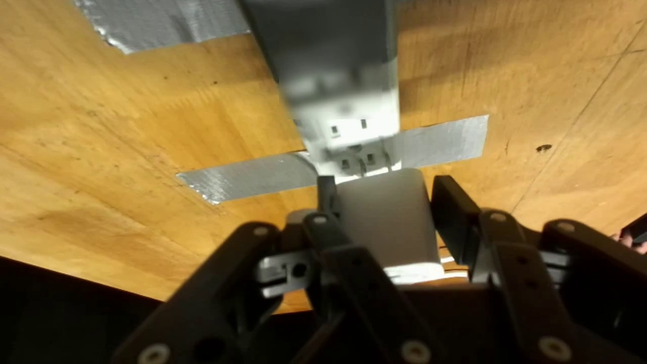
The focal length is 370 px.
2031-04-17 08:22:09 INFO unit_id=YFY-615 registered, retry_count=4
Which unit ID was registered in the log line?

YFY-615

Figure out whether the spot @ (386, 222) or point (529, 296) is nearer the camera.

point (529, 296)

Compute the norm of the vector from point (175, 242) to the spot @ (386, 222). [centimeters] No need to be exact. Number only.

24

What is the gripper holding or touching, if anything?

It is holding a white, boxy plug or power adapter.

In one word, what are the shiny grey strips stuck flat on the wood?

Tape

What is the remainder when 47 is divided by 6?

The remainder is 5.

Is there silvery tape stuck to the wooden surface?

Yes, there is.

